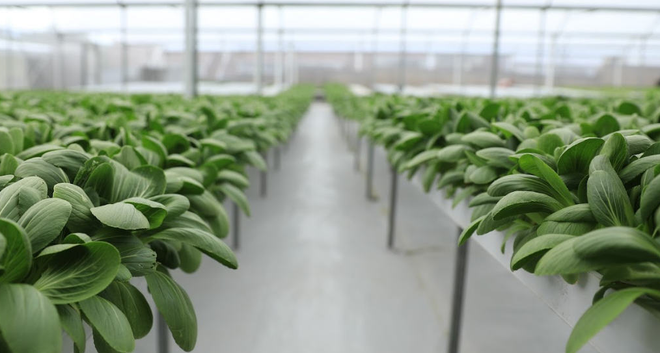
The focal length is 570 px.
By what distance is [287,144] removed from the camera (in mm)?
7754

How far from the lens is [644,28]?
60.4ft

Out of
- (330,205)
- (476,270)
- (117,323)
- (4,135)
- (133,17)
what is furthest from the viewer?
(133,17)

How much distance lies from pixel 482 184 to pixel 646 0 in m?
13.3

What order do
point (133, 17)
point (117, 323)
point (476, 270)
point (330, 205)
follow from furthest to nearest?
point (133, 17)
point (330, 205)
point (476, 270)
point (117, 323)

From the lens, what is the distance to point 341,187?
5931mm

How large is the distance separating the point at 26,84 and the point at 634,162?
1946 centimetres

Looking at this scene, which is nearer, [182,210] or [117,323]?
[117,323]

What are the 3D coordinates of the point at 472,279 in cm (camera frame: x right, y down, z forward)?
(84, 60, 334)

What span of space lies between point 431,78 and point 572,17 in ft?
33.3

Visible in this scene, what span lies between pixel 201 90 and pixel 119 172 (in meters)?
13.8

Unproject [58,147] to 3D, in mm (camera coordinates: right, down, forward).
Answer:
(-730, -79, 1509)

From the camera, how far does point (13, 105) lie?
386 cm

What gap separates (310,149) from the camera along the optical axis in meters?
9.03

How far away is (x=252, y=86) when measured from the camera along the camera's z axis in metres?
18.4

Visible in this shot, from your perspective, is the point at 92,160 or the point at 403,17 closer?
the point at 92,160

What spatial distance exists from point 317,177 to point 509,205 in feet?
17.7

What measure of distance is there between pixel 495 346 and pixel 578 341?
1.86 metres

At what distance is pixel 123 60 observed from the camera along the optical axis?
1277 centimetres

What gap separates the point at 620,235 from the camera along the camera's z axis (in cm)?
80

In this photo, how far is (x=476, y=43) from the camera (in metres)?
21.3

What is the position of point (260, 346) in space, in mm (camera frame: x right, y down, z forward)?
(-301, 734, 2417)
